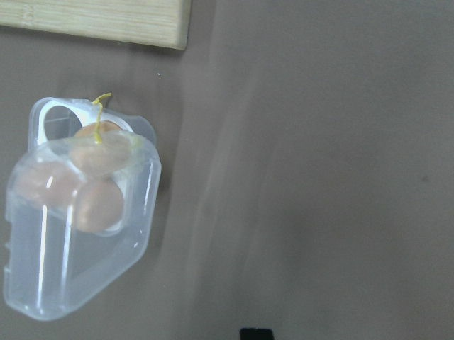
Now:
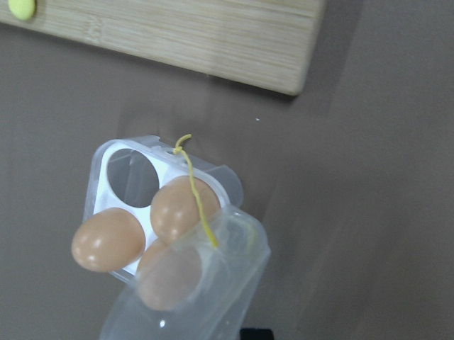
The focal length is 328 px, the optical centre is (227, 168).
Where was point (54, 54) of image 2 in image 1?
[2, 42]
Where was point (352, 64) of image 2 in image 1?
[219, 20]
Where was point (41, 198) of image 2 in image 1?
[1, 169]
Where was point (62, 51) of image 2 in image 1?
[9, 38]
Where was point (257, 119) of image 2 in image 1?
[159, 74]
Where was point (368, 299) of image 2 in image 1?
[259, 214]
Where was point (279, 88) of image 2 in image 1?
[164, 43]
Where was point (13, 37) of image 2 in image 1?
out of view
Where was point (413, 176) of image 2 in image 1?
[275, 103]
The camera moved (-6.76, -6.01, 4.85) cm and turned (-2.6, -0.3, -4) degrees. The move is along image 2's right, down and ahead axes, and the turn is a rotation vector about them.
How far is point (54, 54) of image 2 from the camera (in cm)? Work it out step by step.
Same point in image 1: (2, 42)
Lens distortion: small
With the camera's turn undone = (2, 42) rotated by (2.6, 0.3, 4) degrees = (10, 9)
Shift in y = 9 - 54 = -45 px
Pixels from centre = 9 - 168 = -159 px
Depth = (focal length × move down - pixels from centre × move ahead) / shift = (328 × (-6.01) - (-159) × 4.85) / (-45) = (-1971.28 - (-771.15)) / (-45) = -1200.13 / (-45) = 26.7 cm
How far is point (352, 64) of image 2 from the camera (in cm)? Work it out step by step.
Same point in image 1: (219, 20)
Lens distortion: small
With the camera's turn undone = (219, 20) rotated by (2.6, 0.3, 4) degrees = (232, 2)
Shift in x = 232 - 352 = -120 px
Pixels from centre = 232 - 227 = 5 px
Depth = (focal length × move right - pixels from centre × move ahead) / shift = (328 × (-6.76) - 5 × 4.85) / (-120) = (-2217.28 - 24.25) / (-120) = -2241.53 / (-120) = 18.7 cm
